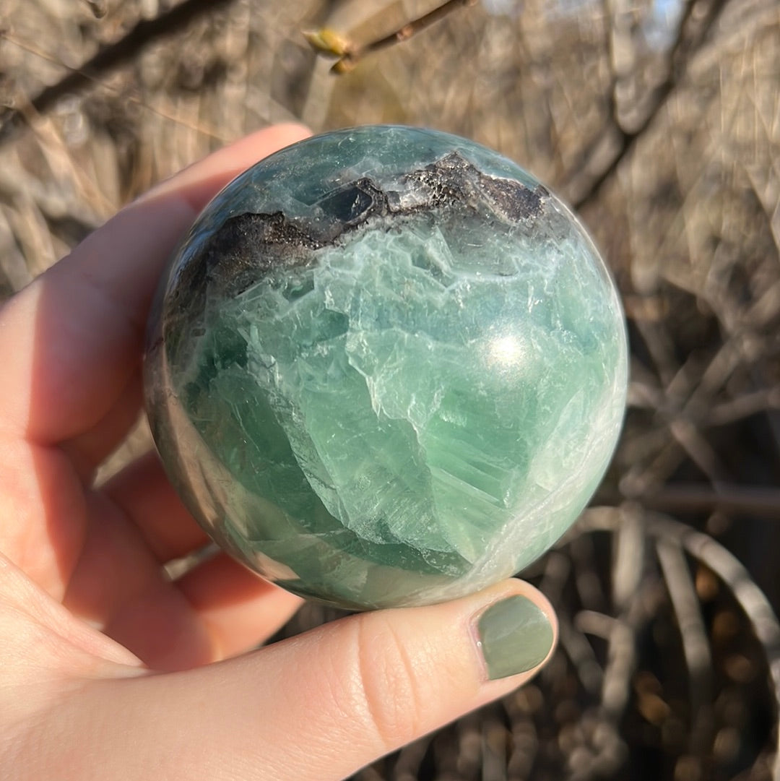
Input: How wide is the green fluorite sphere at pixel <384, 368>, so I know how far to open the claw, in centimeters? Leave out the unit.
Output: 7.1
